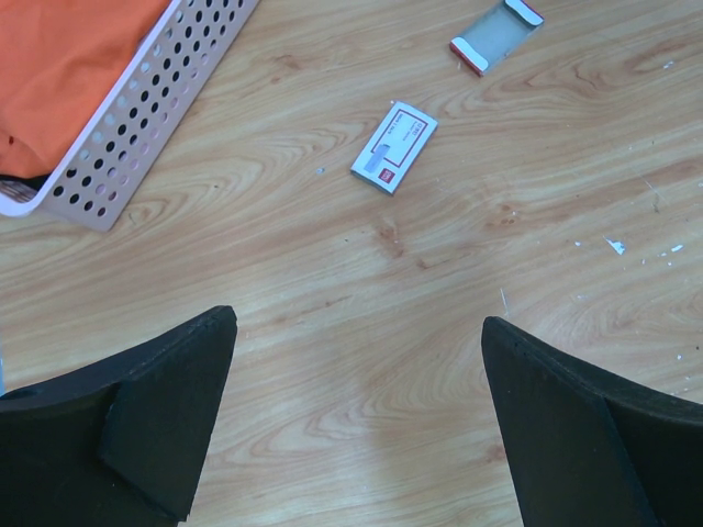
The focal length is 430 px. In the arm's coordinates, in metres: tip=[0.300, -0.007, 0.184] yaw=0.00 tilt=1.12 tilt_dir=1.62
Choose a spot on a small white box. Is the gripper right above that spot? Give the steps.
Small white box: at (385, 161)
Going straight down, the gripper lands at: (383, 349)
Error right in the picture ≈ 0.001 m
Error up in the picture ≈ 0.140 m
Picture right, in the arm's axes = (cos(yaw), sin(yaw)) = (cos(0.00), sin(0.00)) = (1.000, 0.000)
Picture up, in the arm's axes = (-sin(yaw), cos(yaw)) = (0.000, 1.000)
Move = error right · picture right + error up · picture up = 0.001 · (1.000, 0.000) + 0.140 · (0.000, 1.000) = (0.001, 0.140) m
Goal = tip + move = (0.300, -0.007) + (0.001, 0.140) = (0.301, 0.133) m
Length of the move = √(0.001² + 0.140²) = 0.140 m
Lined up (within 0.02 m)? 0.140 ≥ 0.02, so no
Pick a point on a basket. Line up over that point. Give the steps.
Basket: at (103, 167)
Going straight down, the gripper lands at: (383, 349)
Error right in the picture ≈ -0.200 m
Error up in the picture ≈ 0.122 m
Picture right, in the arm's axes = (cos(yaw), sin(yaw)) = (cos(0.00), sin(0.00)) = (1.000, 0.000)
Picture up, in the arm's axes = (-sin(yaw), cos(yaw)) = (0.000, 1.000)
Move = error right · picture right + error up · picture up = -0.200 · (1.000, 0.000) + 0.122 · (0.000, 1.000) = (-0.200, 0.122) m
Goal = tip + move = (0.300, -0.007) + (-0.200, 0.122) = (0.100, 0.115) m
Length of the move = √((-0.200)² + 0.122²) = 0.234 m
Lined up before moving (within 0.02 m)? 0.234 ≥ 0.02, so no
